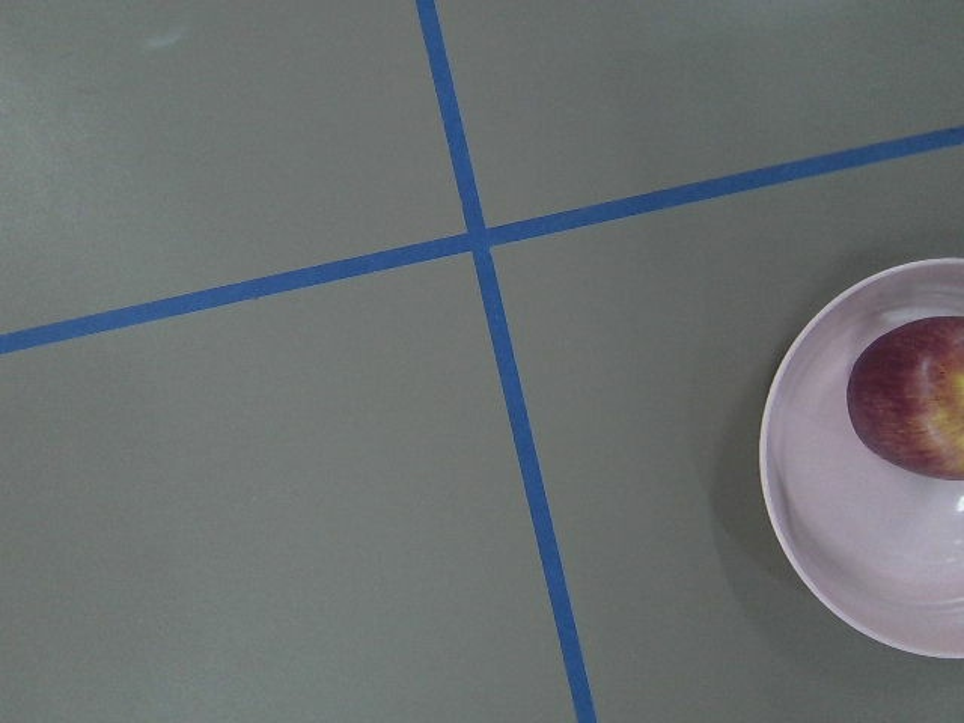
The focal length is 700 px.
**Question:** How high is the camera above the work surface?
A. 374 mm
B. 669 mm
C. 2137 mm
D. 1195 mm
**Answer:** A.

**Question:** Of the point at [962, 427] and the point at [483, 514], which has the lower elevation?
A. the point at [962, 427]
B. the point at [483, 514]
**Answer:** B.

